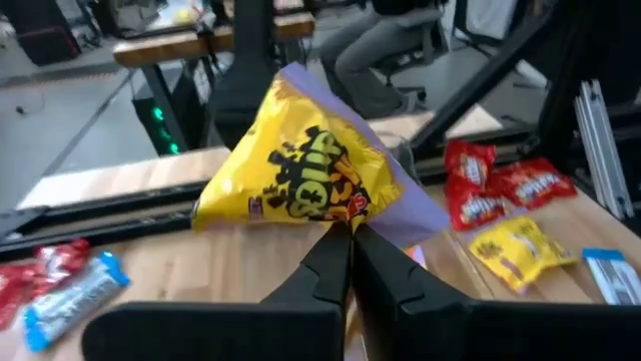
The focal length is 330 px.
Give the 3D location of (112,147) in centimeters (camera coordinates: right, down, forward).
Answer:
(-163.2, -27.7, 250.3)

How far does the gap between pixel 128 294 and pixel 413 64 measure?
1.837m

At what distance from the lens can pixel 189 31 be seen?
1369 millimetres

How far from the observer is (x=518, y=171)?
0.401 m

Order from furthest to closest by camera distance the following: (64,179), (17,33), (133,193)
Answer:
(17,33)
(64,179)
(133,193)

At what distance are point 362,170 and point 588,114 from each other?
40.2 centimetres

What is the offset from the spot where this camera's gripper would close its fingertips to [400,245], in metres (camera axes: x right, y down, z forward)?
(0.017, 0.002, 0.004)

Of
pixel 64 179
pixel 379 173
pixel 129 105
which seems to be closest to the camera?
pixel 379 173

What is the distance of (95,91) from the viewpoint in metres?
3.481

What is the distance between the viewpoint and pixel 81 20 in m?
4.635

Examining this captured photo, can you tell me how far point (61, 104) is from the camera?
330.0 cm

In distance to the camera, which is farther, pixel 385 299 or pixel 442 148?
pixel 442 148

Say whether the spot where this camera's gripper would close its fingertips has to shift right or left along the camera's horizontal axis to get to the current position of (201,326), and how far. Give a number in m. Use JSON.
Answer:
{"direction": "left", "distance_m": 0.023}

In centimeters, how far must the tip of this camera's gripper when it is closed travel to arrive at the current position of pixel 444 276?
24.7

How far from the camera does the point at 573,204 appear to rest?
0.368 m

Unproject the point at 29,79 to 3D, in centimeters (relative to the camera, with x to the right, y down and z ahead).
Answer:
(-371.2, -131.4, 406.8)

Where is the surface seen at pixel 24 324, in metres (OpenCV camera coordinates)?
(-0.303, 0.143, 0.327)

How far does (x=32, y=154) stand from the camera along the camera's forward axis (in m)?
2.545

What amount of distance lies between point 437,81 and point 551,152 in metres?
2.355

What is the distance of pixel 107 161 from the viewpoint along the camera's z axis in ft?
7.701

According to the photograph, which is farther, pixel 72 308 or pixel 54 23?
pixel 54 23

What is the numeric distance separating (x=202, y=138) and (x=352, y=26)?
1.093 meters

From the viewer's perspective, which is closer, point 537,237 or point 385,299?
point 385,299

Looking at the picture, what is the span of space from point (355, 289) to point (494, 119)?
0.489 m

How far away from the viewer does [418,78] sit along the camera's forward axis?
2.633m

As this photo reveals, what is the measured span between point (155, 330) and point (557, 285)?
362mm

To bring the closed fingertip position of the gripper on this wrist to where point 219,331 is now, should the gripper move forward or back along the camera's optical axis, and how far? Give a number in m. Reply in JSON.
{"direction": "back", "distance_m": 0.075}
